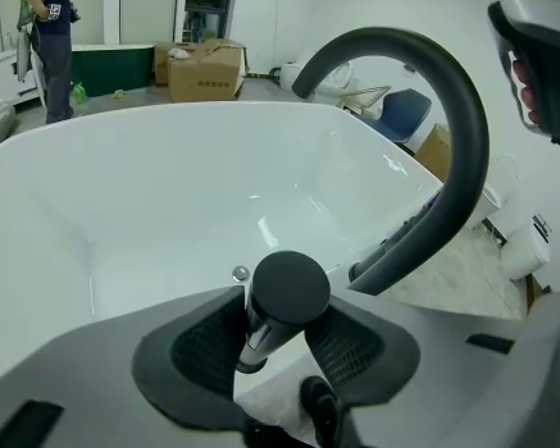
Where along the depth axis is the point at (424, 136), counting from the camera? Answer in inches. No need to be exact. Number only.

80

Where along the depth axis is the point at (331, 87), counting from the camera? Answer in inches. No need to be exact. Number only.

88

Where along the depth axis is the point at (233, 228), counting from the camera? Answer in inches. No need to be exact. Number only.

35

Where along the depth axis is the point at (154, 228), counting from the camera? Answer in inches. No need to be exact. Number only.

29

